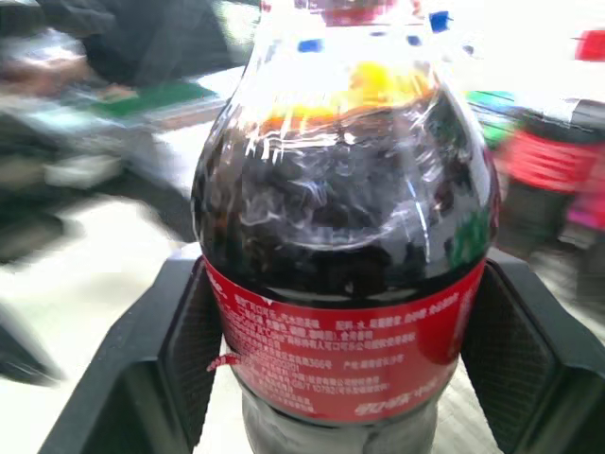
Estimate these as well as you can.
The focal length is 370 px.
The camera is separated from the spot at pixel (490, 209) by 6 centimeters.
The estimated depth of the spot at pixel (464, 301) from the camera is 6 centimeters.
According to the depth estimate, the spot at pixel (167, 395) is 6 centimeters from the camera.
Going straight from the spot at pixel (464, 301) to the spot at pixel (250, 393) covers 4 centimeters.
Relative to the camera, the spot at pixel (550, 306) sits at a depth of 6 centimeters.
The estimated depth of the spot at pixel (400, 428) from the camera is 7 centimeters.
